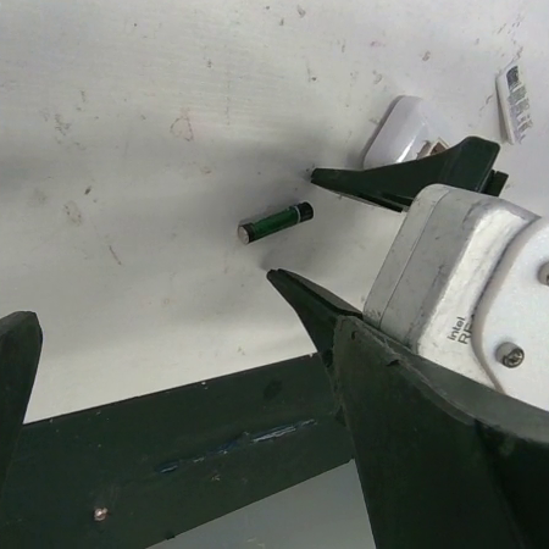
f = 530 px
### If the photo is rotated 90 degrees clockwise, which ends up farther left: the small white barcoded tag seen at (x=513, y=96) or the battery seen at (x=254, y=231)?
the battery

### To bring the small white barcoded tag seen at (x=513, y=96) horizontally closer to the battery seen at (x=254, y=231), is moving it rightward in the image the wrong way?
yes

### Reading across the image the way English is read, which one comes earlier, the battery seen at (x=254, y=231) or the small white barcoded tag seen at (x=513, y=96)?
the battery

